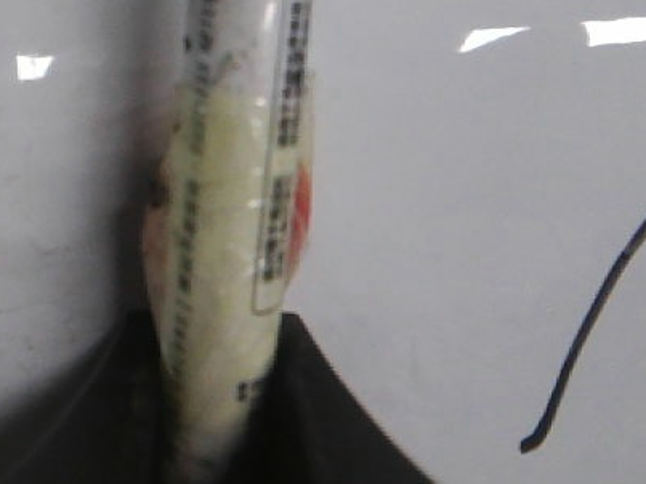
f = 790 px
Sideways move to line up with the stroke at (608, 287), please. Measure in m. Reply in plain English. 0.068 m right.
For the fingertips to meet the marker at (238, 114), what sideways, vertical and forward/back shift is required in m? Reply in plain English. 0.003 m right, 0.047 m up and 0.022 m back to get there.
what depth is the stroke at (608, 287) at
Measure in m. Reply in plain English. Maybe 0.136 m.
